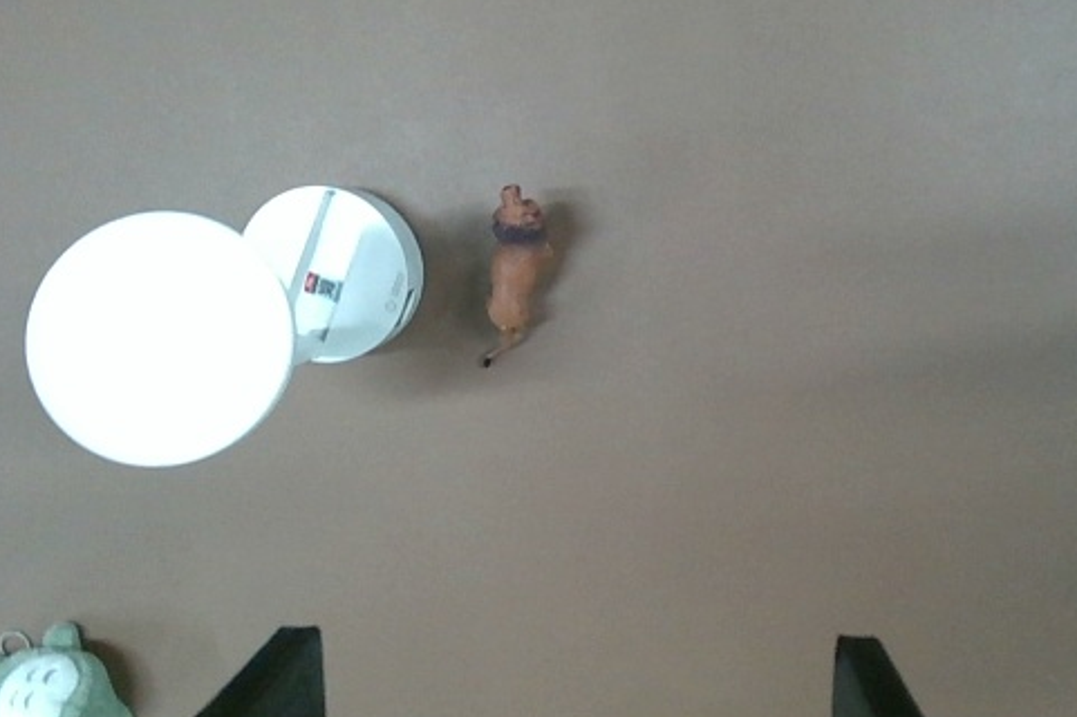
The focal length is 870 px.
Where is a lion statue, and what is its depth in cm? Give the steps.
Location: (518, 269)
Edge pixels: (488, 274), (542, 279)
Apparent size = √((542 − 488)² + (279 − 274)²) = 54 px
True size ≈ 3.4 cm
Depth = focal length × true size / apparent size = 870 × 3.4 / 54 = 54.8 cm
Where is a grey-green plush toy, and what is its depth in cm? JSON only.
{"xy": [45, 700], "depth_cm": 61.7}
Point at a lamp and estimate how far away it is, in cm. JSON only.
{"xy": [332, 274], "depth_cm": 58.6}
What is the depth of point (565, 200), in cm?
59.4
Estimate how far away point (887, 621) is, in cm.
63.6
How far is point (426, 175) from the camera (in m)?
0.596
